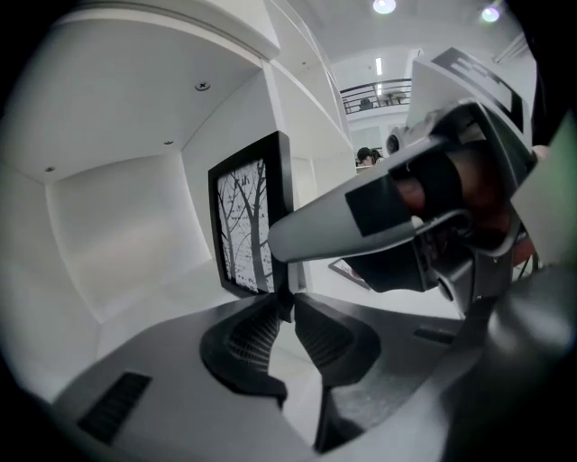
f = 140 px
Need the farther of the spot at pixel (172,209) and the spot at pixel (392,309) from the camera.
Answer: the spot at pixel (392,309)
Need the farther of the spot at pixel (264,228) and the spot at pixel (214,162) from the camera.
Answer: the spot at pixel (214,162)
Find the distance between the spot at pixel (242,198) and the camera. Give it in cm.
Answer: 11.7 centimetres
What's the range from the camera to the spot at pixel (268,124)? Give it in cm.
Answer: 10.1 centimetres
Guess how far the spot at pixel (237,214) is from the lens. Give it in cm.
Answer: 12.4 centimetres
Estimate, in the real 3D scene, the distance from the spot at pixel (172,209) to the spot at pixel (242,198). Give it in cm.
Answer: 20.7 centimetres
